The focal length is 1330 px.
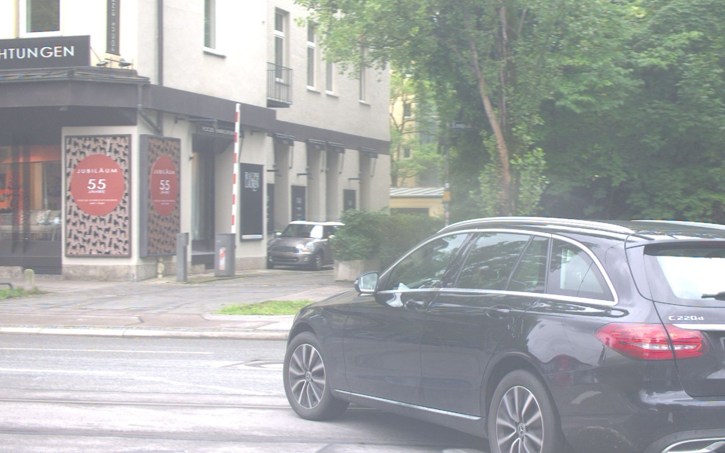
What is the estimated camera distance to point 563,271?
286 inches

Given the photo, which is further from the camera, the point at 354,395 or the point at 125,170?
the point at 125,170

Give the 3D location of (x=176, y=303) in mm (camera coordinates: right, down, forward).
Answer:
(-3303, 1357, 23682)

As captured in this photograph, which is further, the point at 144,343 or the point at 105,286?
the point at 105,286

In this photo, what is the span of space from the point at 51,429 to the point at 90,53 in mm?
21016

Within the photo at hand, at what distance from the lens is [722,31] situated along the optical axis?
85.3ft

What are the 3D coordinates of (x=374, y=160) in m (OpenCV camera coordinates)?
(0.44, -2.45, 49.26)

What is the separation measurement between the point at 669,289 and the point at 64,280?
24696 millimetres

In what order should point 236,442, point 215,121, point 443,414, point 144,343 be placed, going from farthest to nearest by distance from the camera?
point 215,121 > point 144,343 > point 236,442 > point 443,414

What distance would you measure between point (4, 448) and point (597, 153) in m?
25.3

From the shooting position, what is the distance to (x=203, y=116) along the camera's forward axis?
1286 inches

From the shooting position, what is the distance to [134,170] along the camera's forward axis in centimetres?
3028

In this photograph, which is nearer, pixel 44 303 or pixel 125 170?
pixel 44 303

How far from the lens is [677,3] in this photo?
2836 cm

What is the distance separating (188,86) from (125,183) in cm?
319

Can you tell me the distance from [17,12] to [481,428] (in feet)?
84.8

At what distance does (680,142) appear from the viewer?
25.7 metres

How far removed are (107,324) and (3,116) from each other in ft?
42.4

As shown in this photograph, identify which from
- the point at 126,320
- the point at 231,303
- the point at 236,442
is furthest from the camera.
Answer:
the point at 231,303

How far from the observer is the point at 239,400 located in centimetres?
1100

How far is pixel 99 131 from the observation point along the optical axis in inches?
1206

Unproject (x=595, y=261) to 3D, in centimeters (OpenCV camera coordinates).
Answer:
(124, 18, 709)

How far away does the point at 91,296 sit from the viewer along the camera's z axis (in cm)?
2522
